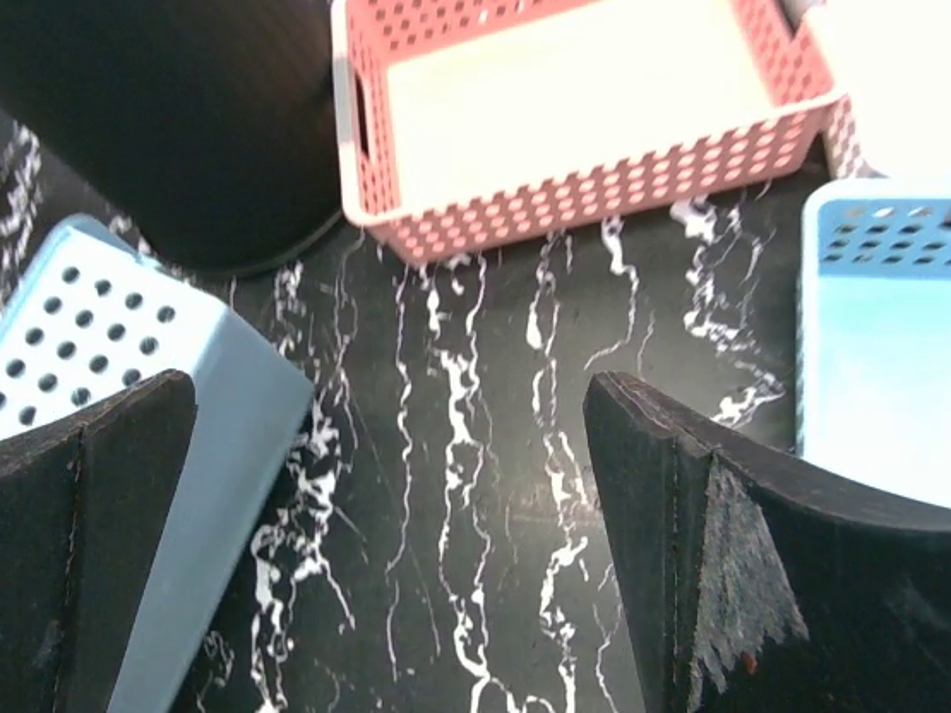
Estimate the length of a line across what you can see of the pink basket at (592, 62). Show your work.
True size ≈ 29.2 cm
Opposite edges: (341, 123), (816, 5)
Apparent size = √((816 - 341)² + (123 - 5)²) = 489 px
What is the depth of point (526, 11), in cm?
52.7
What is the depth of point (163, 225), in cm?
48.4
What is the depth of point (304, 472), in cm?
45.5
